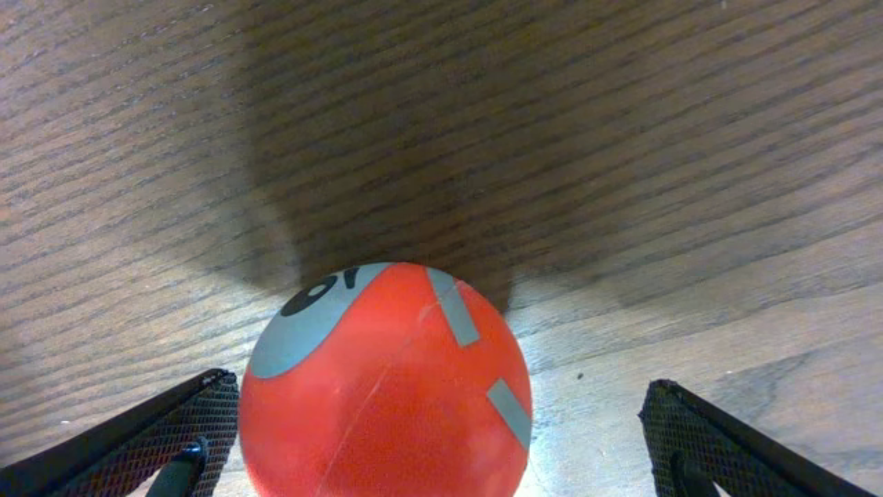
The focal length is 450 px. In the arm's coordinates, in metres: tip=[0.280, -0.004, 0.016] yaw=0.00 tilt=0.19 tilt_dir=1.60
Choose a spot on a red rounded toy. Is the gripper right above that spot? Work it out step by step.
Red rounded toy: at (384, 405)
Where the gripper would land: (436, 411)
Offset right in the image ≈ -0.008 m
Offset up in the image ≈ 0.013 m
Image right, in the arm's axes = (cos(yaw), sin(yaw)) = (cos(0.00), sin(0.00)) = (1.000, 0.000)
Image up, in the arm's axes = (-sin(yaw), cos(yaw)) = (0.000, 1.000)
Move = offset right × image right + offset up × image up = -0.008 × (1.000, 0.000) + 0.013 × (0.000, 1.000) = (-0.008, 0.013) m
Target = tip + move = (0.280, -0.004) + (-0.008, 0.013) = (0.272, 0.009) m
Length of the move = √((-0.008)² + 0.013²) = 0.015 m
Lined up (within 0.02 m)? 0.015 < 0.02, so yes
